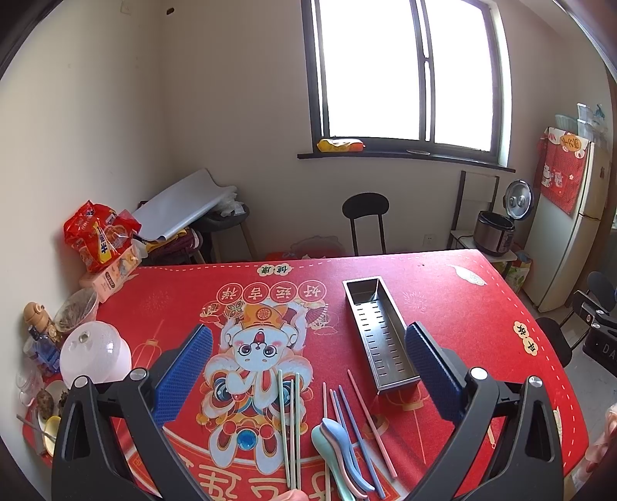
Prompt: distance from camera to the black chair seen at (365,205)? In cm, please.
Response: 109.4 centimetres

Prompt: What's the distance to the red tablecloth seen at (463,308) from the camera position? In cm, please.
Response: 48.8 centimetres

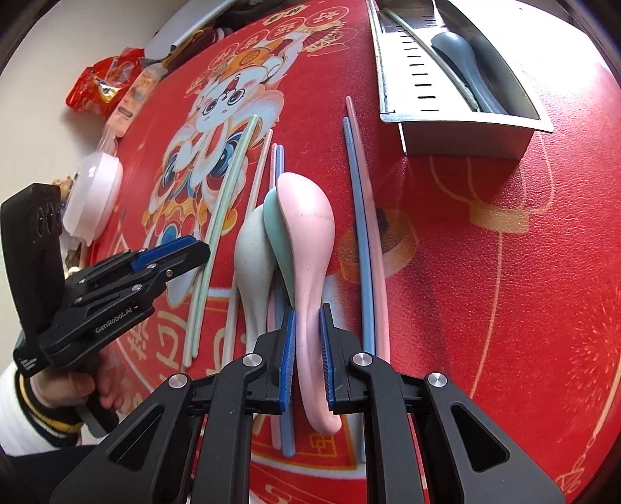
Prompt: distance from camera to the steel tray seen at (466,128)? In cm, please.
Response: 8.9 centimetres

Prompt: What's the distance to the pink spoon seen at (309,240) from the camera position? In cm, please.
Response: 11.5 centimetres

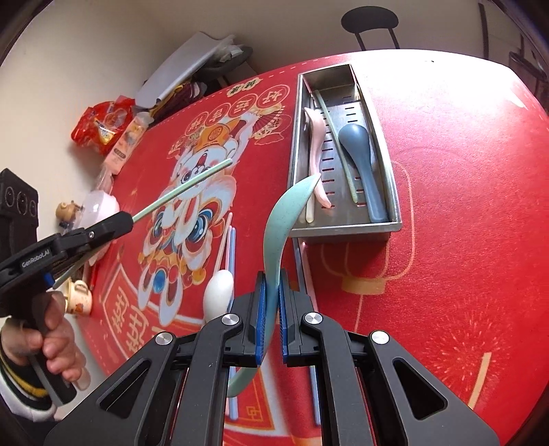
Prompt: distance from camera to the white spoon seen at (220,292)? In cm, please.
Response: 20.9 centimetres

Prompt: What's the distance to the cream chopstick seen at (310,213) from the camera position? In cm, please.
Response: 21.0 centimetres

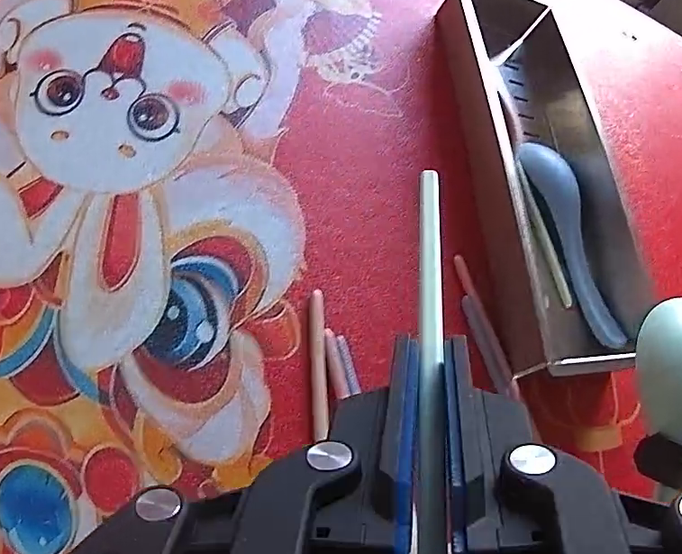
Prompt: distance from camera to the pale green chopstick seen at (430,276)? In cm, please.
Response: 14.0 centimetres

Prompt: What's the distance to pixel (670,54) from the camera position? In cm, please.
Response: 51.5 centimetres

